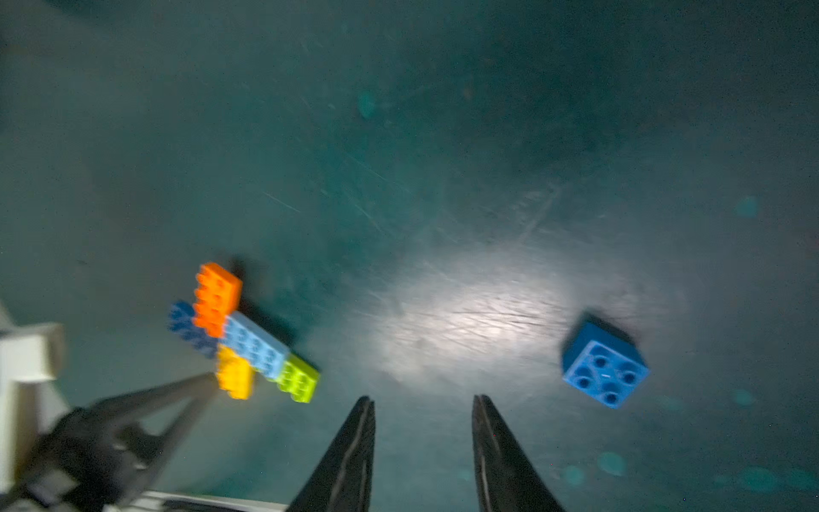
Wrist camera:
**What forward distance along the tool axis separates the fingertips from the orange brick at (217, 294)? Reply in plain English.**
The forward distance from the fingertips along the gripper's pointing direction to the orange brick at (217, 294) is 154 mm.

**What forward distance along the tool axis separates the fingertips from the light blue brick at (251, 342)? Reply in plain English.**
The forward distance from the fingertips along the gripper's pointing direction to the light blue brick at (251, 342) is 136 mm.

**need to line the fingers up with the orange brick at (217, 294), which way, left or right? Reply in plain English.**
For alignment with the orange brick at (217, 294), the direction of travel is left.

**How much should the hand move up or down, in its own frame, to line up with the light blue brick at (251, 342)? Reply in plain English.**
The gripper's vertical error to the light blue brick at (251, 342), expressed in its own frame, is 96 mm down.

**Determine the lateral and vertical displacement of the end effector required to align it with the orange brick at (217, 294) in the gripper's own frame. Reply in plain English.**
In the gripper frame, pointing the fingers straight at the orange brick at (217, 294) calls for a shift of 177 mm left and 59 mm down.

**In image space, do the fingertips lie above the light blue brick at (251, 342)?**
Nope.

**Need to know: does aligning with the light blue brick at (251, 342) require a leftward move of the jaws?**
Yep.

